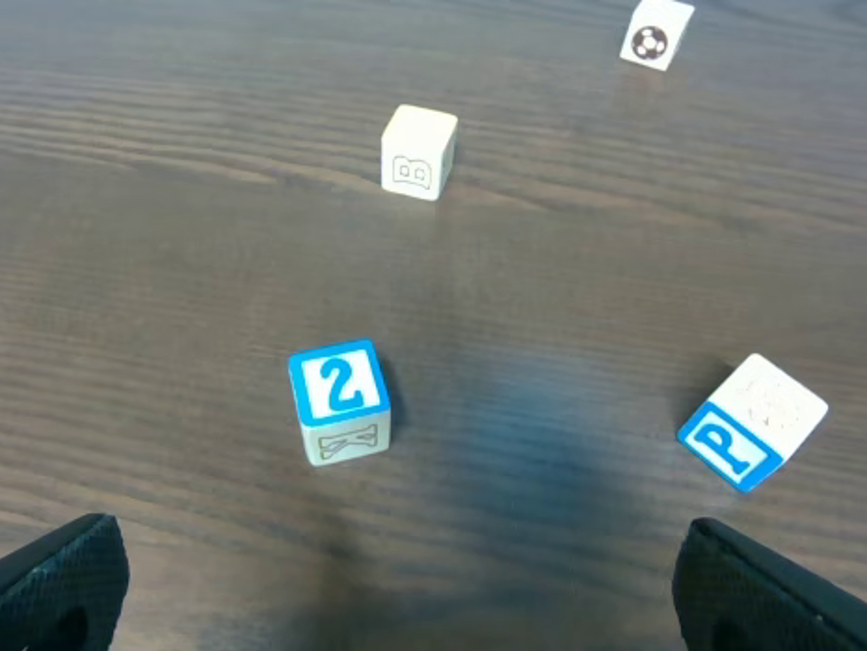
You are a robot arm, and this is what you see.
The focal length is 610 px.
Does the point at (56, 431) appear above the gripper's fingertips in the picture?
Yes.
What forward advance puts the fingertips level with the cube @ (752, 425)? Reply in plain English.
Moving straight along its axis, the tool tip reaches the level of the cube @ (752, 425) after 9.5 centimetres.
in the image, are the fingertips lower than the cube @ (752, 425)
Yes.
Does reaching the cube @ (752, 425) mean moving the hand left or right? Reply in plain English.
To center on the cube @ (752, 425), the arm must translate right.
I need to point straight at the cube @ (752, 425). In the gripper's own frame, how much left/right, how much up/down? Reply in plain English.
The sideways and vertical offset from the gripper's axis to the cube @ (752, 425) is 11.9 centimetres right and 4.1 centimetres down.
